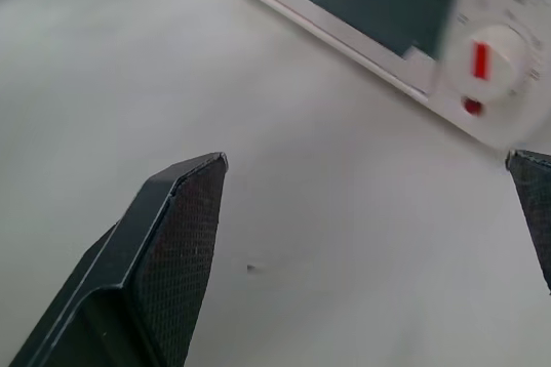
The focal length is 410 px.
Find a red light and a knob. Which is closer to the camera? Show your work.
Red light: at (472, 107), depth ≈ 23.3 cm
Knob: at (479, 62), depth ≈ 20.2 cm
Depths: 20.2 < 23.3
Answer: knob
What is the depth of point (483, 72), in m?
0.203
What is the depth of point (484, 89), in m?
0.209
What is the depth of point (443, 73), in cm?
23.5
